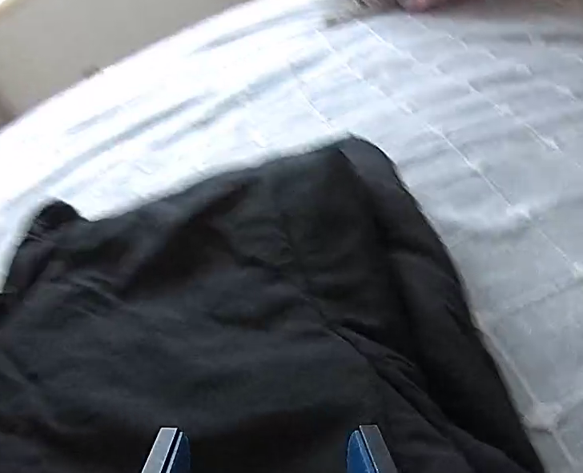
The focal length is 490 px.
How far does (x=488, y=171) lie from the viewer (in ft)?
1.187

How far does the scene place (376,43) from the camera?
26.93 inches

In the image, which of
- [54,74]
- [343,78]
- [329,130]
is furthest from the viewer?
[54,74]

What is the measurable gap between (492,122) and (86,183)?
21.03 inches

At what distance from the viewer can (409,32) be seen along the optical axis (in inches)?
26.85

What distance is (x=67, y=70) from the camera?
215.3 centimetres

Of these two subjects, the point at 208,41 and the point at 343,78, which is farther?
the point at 208,41

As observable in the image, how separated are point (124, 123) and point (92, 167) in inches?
5.60

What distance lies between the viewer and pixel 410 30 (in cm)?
68.5

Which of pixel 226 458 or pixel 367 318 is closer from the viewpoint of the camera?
pixel 226 458

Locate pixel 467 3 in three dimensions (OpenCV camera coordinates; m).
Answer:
(0.289, -0.395, 0.722)

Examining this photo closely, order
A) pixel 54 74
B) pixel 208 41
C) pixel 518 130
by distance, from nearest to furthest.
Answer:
pixel 518 130
pixel 208 41
pixel 54 74

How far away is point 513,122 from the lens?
1.320 ft

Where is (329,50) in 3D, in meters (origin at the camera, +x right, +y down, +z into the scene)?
(0.060, -0.291, 0.728)

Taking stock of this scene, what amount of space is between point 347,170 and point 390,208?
0.029m

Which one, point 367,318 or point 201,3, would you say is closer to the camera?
point 367,318

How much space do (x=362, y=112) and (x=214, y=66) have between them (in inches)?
18.35

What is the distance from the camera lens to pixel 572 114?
0.383m

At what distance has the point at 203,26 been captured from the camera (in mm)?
1322

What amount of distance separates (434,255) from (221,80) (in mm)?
651

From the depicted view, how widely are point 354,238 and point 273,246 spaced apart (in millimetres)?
37

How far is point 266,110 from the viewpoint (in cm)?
62.1

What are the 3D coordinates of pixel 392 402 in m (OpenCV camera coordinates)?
(0.035, 0.056, 0.159)
